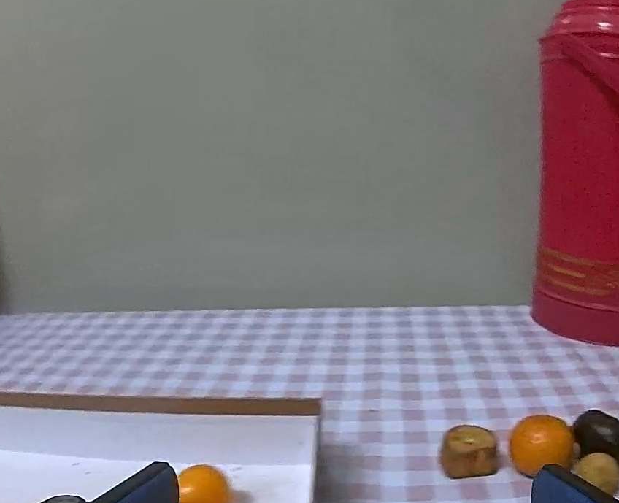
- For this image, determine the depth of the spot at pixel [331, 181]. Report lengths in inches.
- Approximately 23.4 inches.
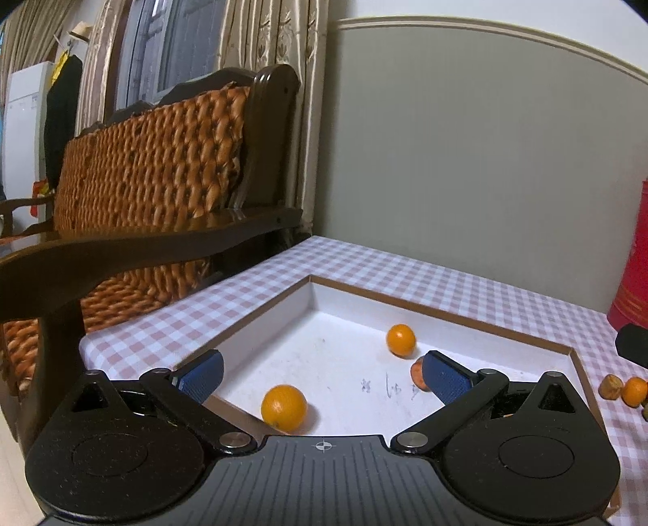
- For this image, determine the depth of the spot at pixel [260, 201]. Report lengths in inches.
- Approximately 23.9 inches.
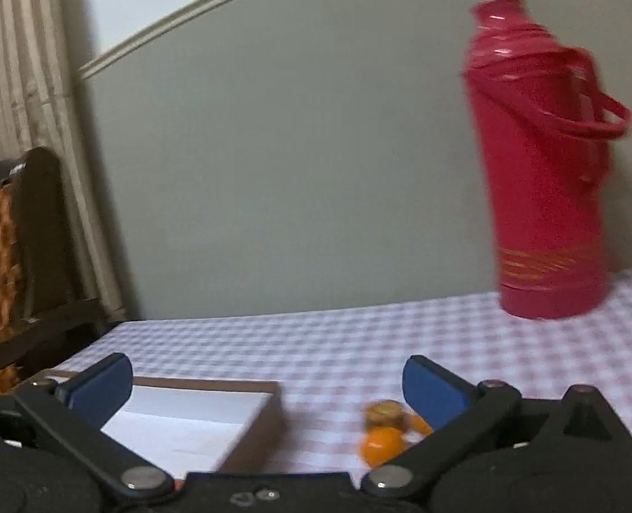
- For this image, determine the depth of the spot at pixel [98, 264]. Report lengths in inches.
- Approximately 29.9 inches.
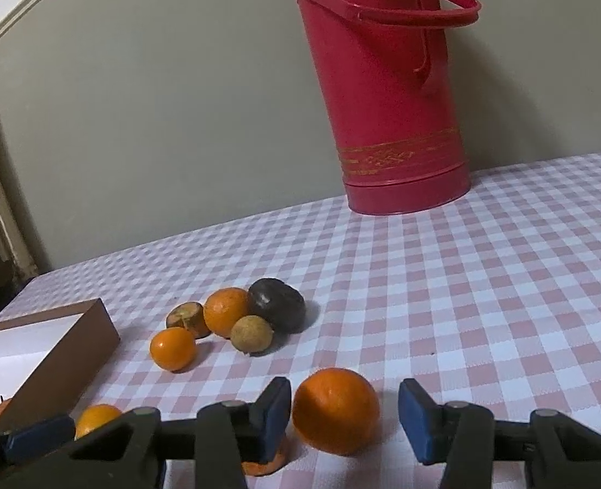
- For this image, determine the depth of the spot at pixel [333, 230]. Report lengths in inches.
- Approximately 16.9 inches.
